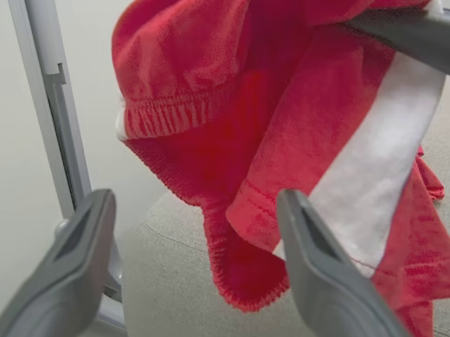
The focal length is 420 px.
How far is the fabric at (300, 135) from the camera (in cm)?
16.3
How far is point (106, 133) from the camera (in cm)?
78.8
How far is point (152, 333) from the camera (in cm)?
51.8
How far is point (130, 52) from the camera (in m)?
0.149
